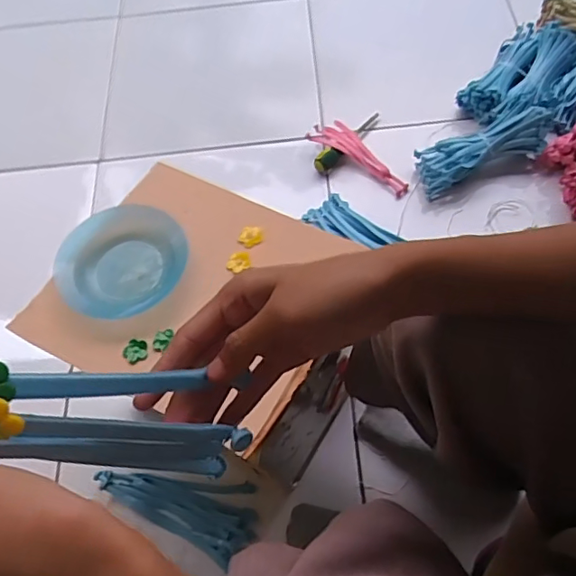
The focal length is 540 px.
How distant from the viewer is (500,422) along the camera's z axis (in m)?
0.384

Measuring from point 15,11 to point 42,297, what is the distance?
131.1 cm

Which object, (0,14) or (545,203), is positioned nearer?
(545,203)

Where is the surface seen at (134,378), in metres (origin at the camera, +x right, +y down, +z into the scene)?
(-0.072, 0.044, 0.262)

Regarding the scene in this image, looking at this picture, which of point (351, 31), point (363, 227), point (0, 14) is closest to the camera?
point (363, 227)

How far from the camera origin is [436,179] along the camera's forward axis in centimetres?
81.7

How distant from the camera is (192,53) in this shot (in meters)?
1.274

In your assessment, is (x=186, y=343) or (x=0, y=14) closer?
(x=186, y=343)

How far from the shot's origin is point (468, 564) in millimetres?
597

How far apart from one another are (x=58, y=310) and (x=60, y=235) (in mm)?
561

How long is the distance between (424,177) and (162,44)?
725mm

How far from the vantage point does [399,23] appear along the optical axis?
119.9 centimetres

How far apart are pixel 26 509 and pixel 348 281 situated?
167mm

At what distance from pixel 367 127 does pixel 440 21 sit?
45.2 centimetres

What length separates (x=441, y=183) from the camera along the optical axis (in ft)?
2.700

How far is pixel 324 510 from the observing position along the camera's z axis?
2.139 ft

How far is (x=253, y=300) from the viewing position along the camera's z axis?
0.280 metres

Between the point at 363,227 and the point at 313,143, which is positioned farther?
the point at 313,143

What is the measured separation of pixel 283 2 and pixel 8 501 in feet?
3.777

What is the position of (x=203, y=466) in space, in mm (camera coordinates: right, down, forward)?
(-44, 95, 287)

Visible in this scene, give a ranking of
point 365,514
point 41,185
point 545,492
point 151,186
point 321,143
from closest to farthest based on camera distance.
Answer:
point 365,514
point 545,492
point 151,186
point 321,143
point 41,185

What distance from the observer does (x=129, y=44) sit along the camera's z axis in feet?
4.056

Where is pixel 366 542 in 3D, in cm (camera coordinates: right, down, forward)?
(5.0, 16.2, 33.0)
